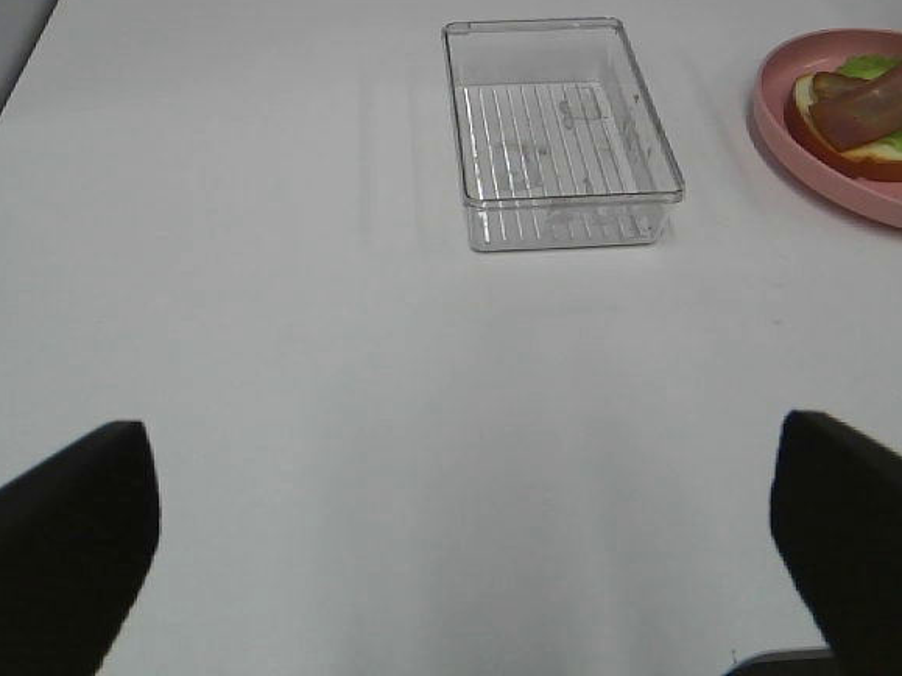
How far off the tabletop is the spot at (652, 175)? Around 0.021 m.
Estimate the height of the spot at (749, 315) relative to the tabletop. Around 0.000 m.
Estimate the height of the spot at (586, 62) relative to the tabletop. Around 0.016 m.
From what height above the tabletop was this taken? Around 0.358 m.
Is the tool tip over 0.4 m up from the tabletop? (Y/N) N.
